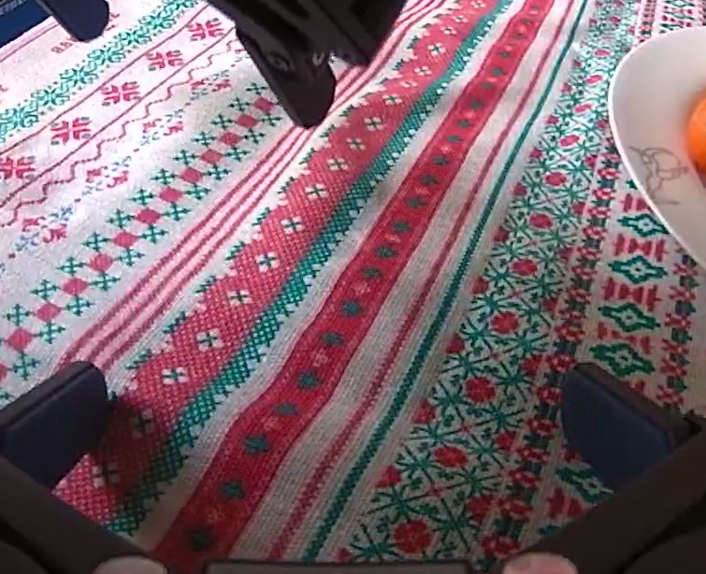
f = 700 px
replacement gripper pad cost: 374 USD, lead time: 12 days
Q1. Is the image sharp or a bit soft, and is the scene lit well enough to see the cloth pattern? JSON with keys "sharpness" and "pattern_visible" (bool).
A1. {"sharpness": "a bit soft", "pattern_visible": true}

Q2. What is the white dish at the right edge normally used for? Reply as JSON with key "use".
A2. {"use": "holding or serving food"}

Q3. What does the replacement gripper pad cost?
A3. The replacement gripper pad costs 374 USD.

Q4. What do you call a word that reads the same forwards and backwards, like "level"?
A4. A word like that is called a palindrome.

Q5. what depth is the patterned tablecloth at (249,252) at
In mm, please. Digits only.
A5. 190

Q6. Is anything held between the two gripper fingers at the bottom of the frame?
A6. No, nothing held

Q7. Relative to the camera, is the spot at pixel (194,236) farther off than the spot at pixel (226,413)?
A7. yes

